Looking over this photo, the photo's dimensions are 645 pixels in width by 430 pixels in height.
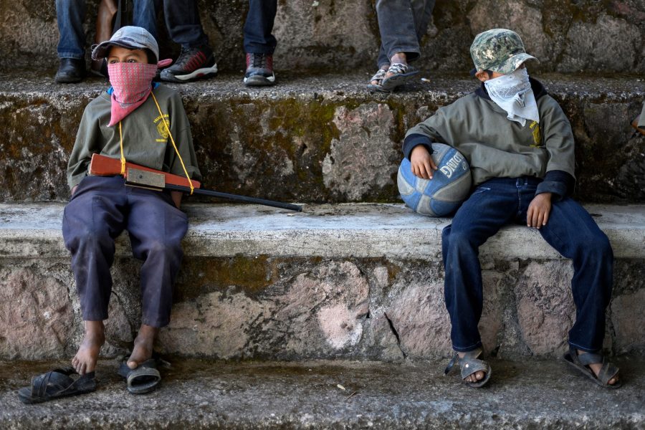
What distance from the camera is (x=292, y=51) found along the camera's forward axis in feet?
13.8

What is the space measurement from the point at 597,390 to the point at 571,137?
1019 millimetres

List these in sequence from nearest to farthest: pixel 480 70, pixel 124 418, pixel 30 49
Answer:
pixel 124 418
pixel 480 70
pixel 30 49

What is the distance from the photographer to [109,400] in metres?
2.63

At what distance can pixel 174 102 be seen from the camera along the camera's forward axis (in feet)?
10.4

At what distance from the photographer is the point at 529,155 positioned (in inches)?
119

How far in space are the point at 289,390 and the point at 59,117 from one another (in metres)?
1.63

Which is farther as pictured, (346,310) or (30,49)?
(30,49)

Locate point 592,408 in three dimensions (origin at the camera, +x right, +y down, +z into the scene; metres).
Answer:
(0.94, 0.67, 2.58)

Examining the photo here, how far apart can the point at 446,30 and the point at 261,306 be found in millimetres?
2110

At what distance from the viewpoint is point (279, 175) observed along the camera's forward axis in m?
3.40

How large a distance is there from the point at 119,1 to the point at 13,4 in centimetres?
67

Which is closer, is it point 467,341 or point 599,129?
point 467,341

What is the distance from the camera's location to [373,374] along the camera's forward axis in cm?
286

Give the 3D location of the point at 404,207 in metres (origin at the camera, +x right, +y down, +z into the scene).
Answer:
(0.36, -0.03, 3.29)

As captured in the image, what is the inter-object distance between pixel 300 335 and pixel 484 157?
40.6 inches

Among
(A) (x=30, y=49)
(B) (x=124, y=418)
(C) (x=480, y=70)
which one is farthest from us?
(A) (x=30, y=49)

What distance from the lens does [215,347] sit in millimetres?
2967

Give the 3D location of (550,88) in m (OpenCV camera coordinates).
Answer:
(1.08, -0.60, 3.53)

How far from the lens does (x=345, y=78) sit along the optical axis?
3.83m

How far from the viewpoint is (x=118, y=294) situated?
2914 mm

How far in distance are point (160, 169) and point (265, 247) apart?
58cm
